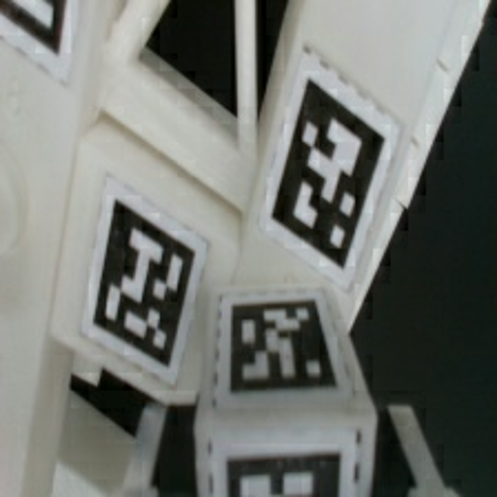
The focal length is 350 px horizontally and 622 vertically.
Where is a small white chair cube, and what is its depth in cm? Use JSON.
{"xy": [285, 407], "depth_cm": 6.1}
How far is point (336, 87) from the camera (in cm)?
8.3
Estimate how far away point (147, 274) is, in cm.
9.2
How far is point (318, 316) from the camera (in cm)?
7.6
